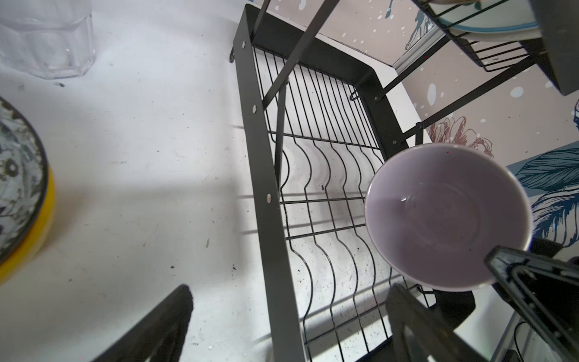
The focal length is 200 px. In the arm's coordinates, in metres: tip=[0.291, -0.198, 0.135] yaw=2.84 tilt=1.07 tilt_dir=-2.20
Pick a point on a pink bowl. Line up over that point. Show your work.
Pink bowl: at (449, 206)
Where the gripper would land: (218, 297)
Gap right in the image: about 0.183 m
Gap up in the image: about 0.072 m
Image right, in the arm's axes = (cos(yaw), sin(yaw)) = (cos(2.84), sin(2.84)) = (-0.955, 0.297)
Image up, in the arm's axes = (-sin(yaw), cos(yaw)) = (-0.297, -0.955)
Move = gap right * image right + gap up * image up = 0.183 * (-0.955, 0.297) + 0.072 * (-0.297, -0.955) = (-0.196, -0.014) m
New position = tip + move = (0.291, -0.198) + (-0.196, -0.014) = (0.095, -0.212) m
Distance to move = sqrt((-0.196)^2 + (-0.014)^2) = 0.196 m
Lined up to begin with (within 0.02 m)? 0.196 >= 0.02, so no
